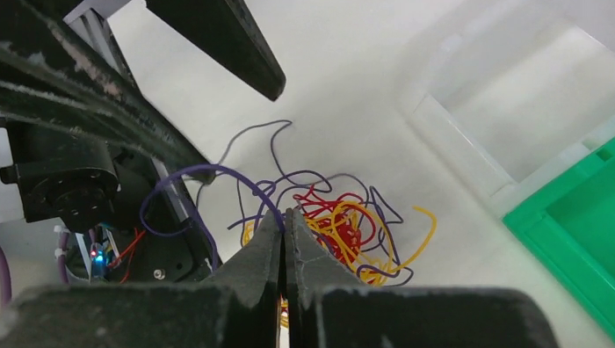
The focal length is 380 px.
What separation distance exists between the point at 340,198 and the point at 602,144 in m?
0.188

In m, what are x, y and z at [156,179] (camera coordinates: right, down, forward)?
(-0.159, 0.006, 0.391)

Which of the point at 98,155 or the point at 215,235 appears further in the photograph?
the point at 215,235

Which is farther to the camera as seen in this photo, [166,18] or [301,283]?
[166,18]

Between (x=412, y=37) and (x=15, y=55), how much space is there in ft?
1.182

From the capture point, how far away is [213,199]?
38.0 centimetres

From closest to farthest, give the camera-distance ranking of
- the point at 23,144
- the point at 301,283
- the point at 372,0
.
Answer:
1. the point at 301,283
2. the point at 23,144
3. the point at 372,0

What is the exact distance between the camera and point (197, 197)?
0.384m

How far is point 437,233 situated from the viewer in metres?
0.319

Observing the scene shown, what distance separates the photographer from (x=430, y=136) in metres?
0.343

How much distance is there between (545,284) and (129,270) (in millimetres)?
362

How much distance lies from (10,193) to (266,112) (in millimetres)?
231

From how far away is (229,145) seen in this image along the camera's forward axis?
1.292 ft

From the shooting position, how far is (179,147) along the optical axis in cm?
11.0

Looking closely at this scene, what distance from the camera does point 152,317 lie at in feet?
0.105

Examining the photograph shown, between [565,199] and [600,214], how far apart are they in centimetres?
2.5

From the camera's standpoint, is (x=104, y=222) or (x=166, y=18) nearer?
(x=166, y=18)

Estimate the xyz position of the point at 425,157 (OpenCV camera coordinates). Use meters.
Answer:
(0.104, -0.014, 0.340)

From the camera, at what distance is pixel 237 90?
16.21 inches

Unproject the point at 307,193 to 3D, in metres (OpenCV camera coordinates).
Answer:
(0.000, 0.018, 0.353)

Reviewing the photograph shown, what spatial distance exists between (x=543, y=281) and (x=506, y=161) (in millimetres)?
97

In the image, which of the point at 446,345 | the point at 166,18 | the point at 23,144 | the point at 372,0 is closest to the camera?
the point at 446,345

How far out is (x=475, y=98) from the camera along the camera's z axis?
0.345 m
